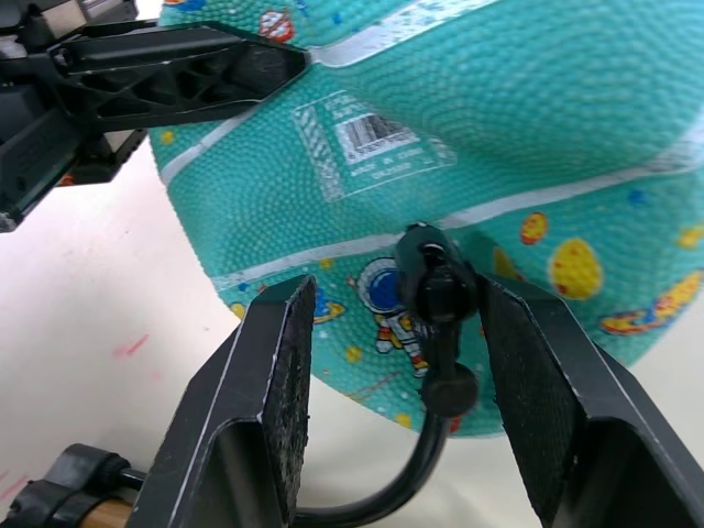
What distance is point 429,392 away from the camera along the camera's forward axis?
0.301 feet

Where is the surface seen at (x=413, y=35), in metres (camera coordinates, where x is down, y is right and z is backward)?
(-0.044, 0.012, -0.084)

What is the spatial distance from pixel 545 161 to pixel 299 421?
7.0cm

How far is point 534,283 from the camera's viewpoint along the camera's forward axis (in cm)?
10.0

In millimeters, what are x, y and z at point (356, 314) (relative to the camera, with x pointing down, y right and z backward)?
(17, 1, -132)

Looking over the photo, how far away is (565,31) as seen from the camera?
0.239 ft

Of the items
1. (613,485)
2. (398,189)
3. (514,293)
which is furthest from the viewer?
(398,189)

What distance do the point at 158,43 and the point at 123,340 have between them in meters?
0.19

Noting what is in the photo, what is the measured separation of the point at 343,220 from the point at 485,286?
53 mm

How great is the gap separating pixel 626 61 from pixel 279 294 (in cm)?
7.4

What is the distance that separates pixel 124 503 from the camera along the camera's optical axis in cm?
18.4

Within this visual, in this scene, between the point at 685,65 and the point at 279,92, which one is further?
the point at 279,92

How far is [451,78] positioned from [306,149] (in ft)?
0.20

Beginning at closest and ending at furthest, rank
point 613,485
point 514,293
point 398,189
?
point 613,485 → point 514,293 → point 398,189

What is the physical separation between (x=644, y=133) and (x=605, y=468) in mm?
55

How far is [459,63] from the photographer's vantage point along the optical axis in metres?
0.08

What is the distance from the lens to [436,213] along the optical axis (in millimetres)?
117

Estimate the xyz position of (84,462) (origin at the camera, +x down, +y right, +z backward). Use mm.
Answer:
(92, -123, -192)

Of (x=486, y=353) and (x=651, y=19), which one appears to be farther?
(x=486, y=353)

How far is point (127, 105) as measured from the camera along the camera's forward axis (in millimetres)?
134

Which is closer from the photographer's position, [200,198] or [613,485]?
[613,485]

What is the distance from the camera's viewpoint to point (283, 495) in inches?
2.63

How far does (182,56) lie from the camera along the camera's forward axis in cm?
12.7
